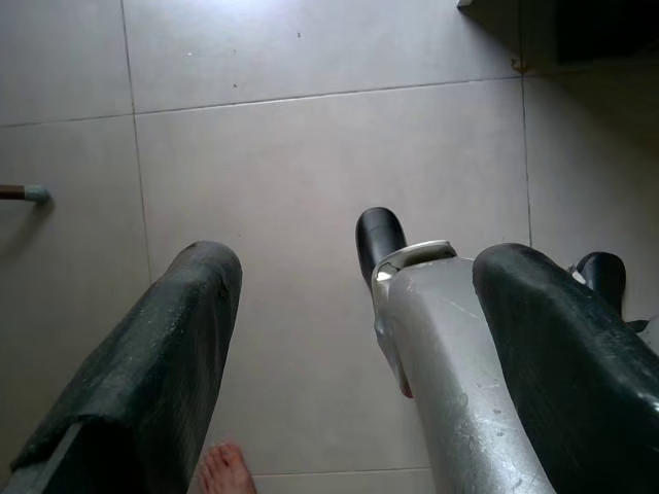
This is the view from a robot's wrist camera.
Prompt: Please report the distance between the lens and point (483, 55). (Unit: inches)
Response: 24.3

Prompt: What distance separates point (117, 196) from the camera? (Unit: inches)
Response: 26.2

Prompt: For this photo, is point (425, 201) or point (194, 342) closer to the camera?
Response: point (194, 342)

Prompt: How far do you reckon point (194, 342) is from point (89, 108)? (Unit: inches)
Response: 28.9

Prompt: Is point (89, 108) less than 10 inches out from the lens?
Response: Nope.

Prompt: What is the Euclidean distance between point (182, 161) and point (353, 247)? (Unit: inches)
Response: 11.8

